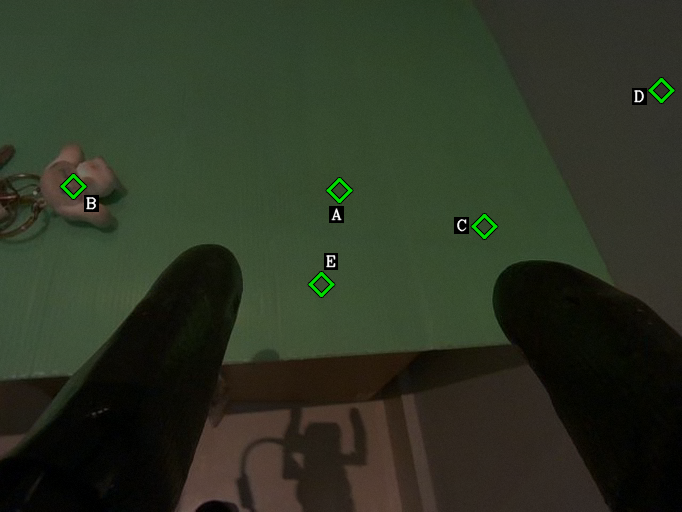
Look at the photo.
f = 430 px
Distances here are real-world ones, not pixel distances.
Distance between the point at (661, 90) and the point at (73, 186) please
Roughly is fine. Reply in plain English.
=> The segment joining the point at (661, 90) and the point at (73, 186) has a length of 14 in.
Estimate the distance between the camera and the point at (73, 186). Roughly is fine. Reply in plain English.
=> Relative to the camera, the point at (73, 186) sits at a depth of 9 in.
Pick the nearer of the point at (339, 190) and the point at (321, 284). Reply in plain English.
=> Between the point at (339, 190) and the point at (321, 284), the lens is nearest to the point at (321, 284).
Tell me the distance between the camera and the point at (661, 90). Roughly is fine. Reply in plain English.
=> The estimated depth of the point at (661, 90) from the camera is 10 in.
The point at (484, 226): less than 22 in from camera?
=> Yes
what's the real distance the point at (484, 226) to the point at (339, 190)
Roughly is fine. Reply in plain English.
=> Measured point to point, the point at (484, 226) and the point at (339, 190) are 4 in apart.
